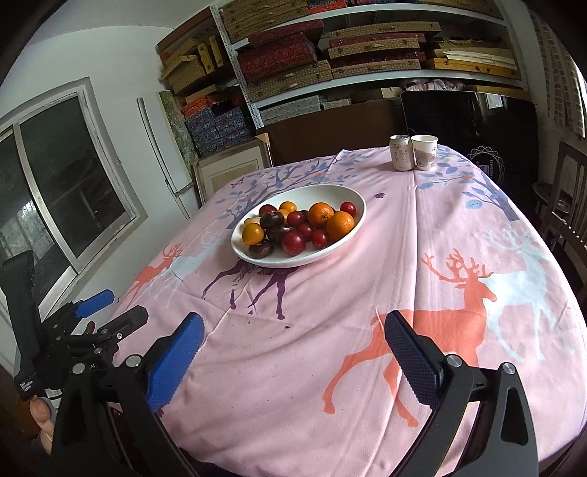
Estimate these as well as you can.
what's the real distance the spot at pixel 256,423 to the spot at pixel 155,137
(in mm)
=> 1744 millimetres
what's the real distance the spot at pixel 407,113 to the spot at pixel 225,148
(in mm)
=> 1229 millimetres
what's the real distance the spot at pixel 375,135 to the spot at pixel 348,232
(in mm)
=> 1096 millimetres
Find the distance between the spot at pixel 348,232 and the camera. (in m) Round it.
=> 0.34 metres
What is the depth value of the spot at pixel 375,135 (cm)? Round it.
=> 114 centimetres
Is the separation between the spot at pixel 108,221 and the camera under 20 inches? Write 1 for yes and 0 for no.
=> 0
